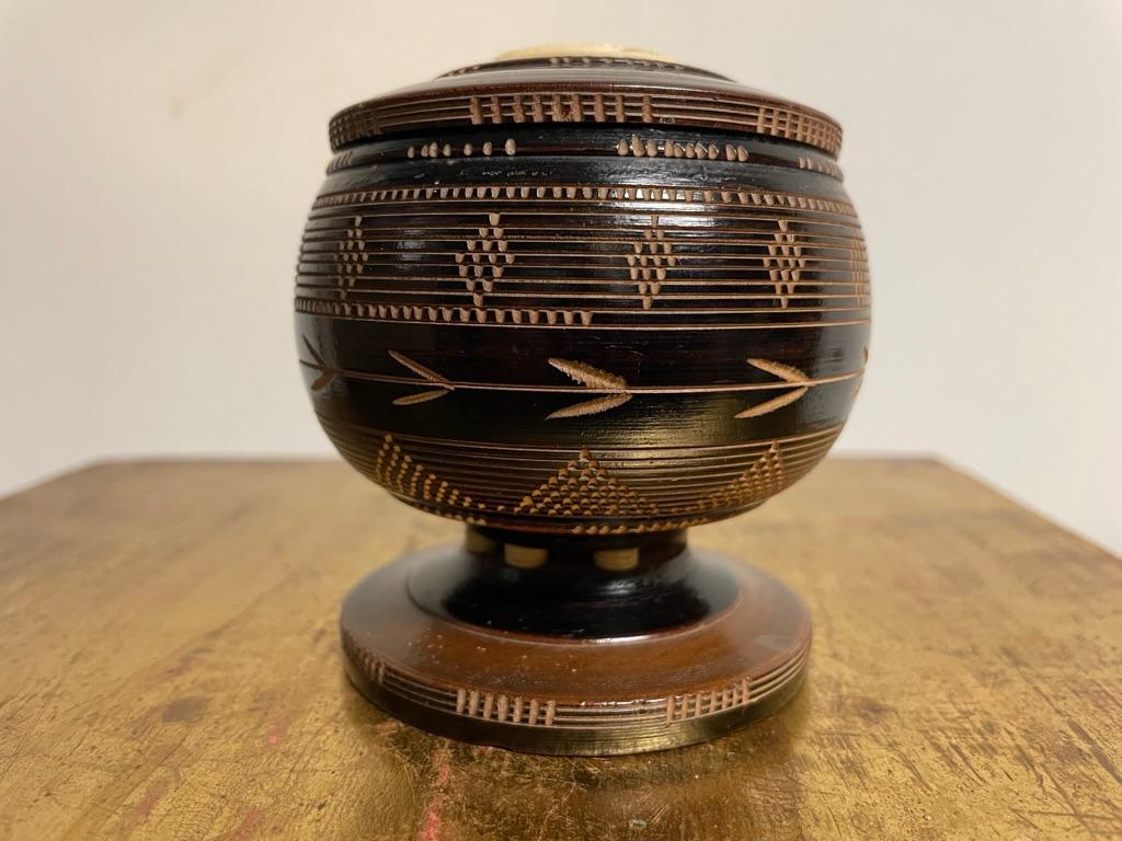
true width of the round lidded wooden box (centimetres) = 9.3
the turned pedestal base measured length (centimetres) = 8.6
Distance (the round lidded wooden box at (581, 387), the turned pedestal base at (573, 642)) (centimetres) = 5.6
